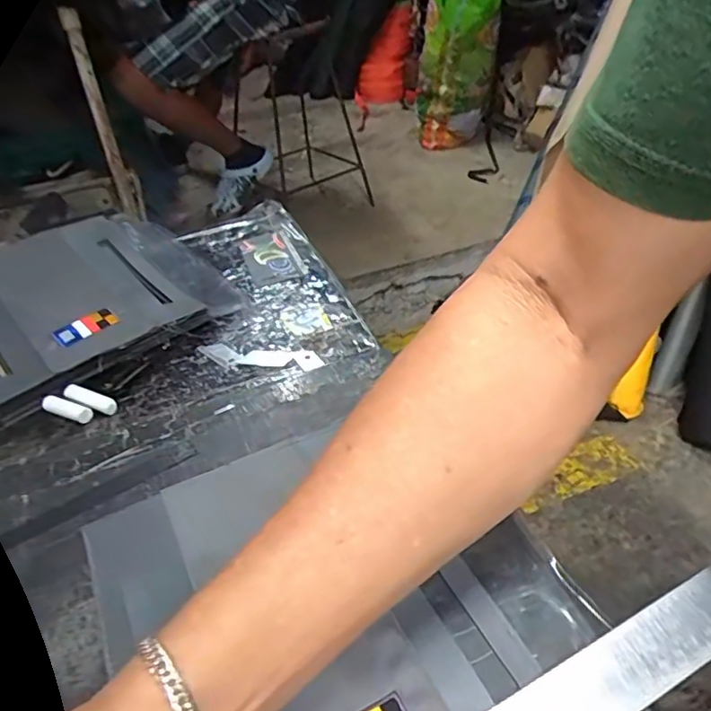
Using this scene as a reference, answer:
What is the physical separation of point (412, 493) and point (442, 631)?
98 mm

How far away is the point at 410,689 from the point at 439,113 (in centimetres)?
243.5

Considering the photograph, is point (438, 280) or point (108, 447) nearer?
point (108, 447)

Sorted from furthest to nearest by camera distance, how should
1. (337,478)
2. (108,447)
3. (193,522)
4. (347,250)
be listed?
(347,250)
(108,447)
(193,522)
(337,478)

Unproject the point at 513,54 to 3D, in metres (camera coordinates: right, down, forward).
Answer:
(0.620, -1.186, 2.253)

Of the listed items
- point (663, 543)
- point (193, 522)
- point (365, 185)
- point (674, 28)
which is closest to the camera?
point (674, 28)

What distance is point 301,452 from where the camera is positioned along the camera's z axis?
36.0cm

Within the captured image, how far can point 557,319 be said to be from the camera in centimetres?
24.2

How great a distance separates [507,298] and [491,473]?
0.245ft

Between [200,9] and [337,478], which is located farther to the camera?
[200,9]

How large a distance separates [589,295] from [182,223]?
2.06m

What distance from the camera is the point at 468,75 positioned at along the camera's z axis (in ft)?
7.39

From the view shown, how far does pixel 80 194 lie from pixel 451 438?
1845 millimetres

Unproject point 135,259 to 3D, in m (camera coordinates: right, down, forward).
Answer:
(-0.228, -0.099, 0.591)

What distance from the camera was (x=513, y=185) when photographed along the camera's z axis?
2.09m

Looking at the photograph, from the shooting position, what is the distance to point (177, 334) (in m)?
0.49

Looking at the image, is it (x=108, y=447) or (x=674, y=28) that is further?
(x=108, y=447)

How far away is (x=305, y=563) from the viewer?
0.21 metres

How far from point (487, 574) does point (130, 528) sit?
0.659ft

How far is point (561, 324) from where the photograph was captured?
9.56 inches

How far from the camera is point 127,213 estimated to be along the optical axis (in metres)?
1.76

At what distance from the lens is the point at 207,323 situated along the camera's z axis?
1.664 feet

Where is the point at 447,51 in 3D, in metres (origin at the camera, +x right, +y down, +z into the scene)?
(0.357, -1.178, 2.217)
